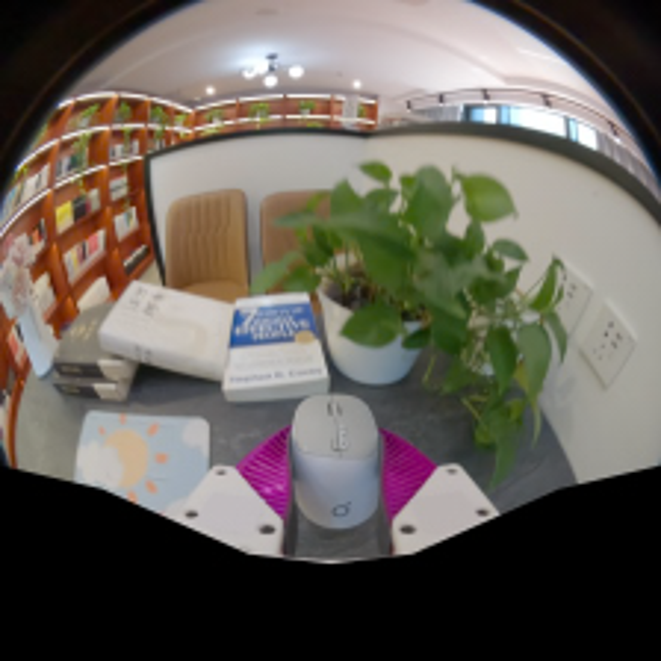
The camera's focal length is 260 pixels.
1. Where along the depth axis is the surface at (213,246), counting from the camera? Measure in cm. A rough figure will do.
106 cm
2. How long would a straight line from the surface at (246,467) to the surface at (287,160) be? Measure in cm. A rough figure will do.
125 cm
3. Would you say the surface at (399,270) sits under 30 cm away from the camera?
yes
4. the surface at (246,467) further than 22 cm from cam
no
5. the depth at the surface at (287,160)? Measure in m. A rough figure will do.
1.00 m
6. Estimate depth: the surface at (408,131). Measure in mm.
619 mm
